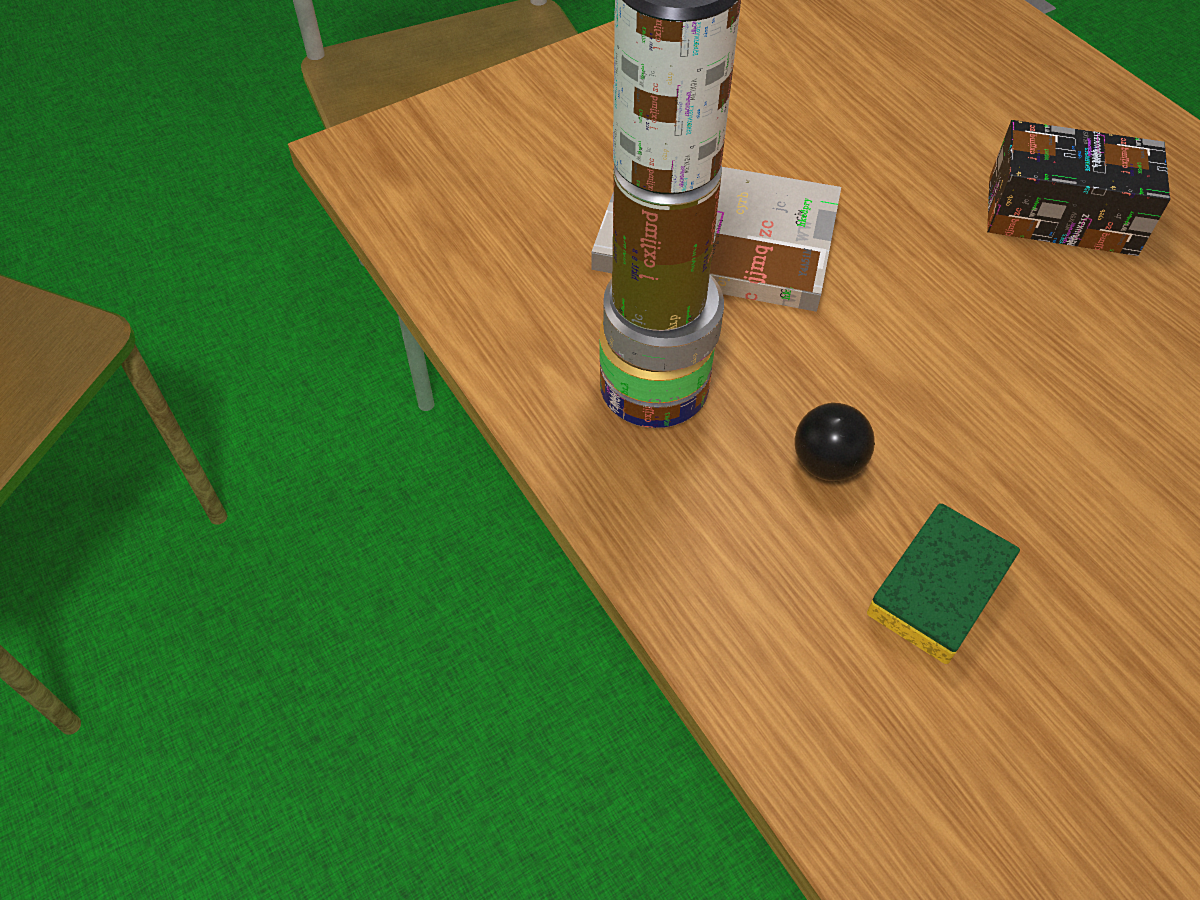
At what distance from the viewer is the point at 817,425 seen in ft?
2.50

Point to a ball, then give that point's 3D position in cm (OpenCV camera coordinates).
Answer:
[834,441], at (16.4, -0.6, 75.5)

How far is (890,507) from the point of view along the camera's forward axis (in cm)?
78.4

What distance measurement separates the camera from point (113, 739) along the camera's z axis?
5.111ft

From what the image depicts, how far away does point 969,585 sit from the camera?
0.72 meters

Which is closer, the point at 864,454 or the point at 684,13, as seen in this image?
the point at 684,13

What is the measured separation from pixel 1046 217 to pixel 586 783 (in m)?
0.98

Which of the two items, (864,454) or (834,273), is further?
(834,273)

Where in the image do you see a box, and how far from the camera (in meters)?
[1078, 187], 0.886 meters

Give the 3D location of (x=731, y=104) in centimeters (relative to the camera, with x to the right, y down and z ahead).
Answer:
(12.7, -33.3, 104.4)

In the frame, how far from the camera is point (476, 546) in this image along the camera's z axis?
1.74 m

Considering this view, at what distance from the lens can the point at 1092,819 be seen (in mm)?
657

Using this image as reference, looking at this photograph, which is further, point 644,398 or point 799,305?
point 799,305

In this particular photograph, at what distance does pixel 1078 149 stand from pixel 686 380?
418 mm

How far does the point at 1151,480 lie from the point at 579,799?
3.133ft

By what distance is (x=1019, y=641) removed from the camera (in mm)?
724

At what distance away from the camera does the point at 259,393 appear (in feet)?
6.29

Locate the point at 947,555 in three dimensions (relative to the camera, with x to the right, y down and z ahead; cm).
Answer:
(23.5, 7.1, 73.2)

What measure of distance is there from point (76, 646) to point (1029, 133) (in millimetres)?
1477
